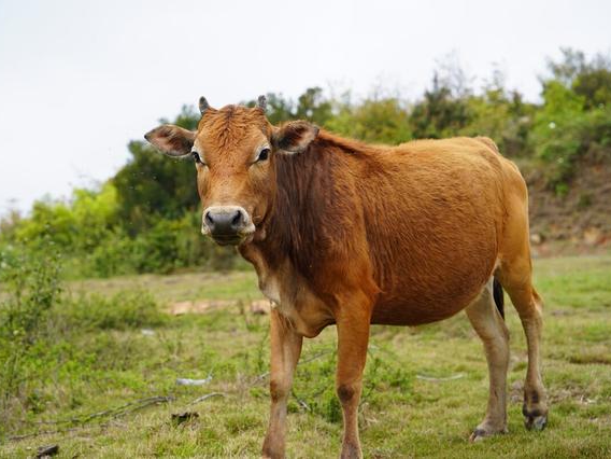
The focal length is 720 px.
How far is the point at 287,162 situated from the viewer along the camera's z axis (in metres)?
5.51

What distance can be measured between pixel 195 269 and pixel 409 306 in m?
18.5

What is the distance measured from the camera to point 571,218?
25.6m

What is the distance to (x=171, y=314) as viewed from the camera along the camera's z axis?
13.7m

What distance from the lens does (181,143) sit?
17.9ft

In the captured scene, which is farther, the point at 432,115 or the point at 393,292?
the point at 432,115

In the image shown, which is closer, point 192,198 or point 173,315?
point 173,315

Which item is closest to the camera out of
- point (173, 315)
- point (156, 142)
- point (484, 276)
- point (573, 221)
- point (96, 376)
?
point (156, 142)

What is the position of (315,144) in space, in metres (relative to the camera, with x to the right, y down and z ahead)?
(0.08, -0.68, 5.78)

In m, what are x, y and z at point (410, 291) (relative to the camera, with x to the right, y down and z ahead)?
(0.85, 0.50, 5.82)

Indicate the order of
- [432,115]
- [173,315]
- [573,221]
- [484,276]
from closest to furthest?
[484,276] → [173,315] → [573,221] → [432,115]

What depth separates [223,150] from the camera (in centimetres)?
502

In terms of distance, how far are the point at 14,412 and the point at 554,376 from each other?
564 cm

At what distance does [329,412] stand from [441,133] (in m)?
24.0

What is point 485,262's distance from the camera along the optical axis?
6387 mm

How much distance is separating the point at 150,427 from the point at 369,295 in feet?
7.78

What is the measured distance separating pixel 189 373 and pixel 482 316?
353 centimetres

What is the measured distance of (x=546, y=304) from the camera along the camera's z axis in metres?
13.3

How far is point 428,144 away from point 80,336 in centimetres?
643

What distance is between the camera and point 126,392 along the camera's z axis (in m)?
7.82

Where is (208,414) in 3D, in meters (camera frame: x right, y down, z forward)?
(-0.87, 1.66, 6.45)

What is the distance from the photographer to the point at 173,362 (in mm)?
9262
